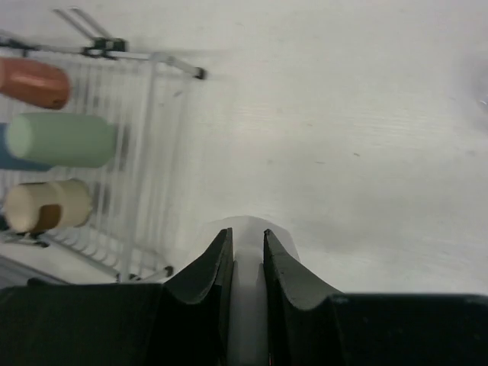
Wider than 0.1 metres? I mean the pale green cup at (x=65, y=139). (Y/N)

N.

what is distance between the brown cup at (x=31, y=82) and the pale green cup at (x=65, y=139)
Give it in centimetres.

11.3 centimetres.

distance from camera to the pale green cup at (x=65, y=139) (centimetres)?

36.8 centimetres.

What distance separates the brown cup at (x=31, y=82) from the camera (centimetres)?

40.3 centimetres.

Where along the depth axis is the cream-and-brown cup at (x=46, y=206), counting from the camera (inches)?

15.7 inches.

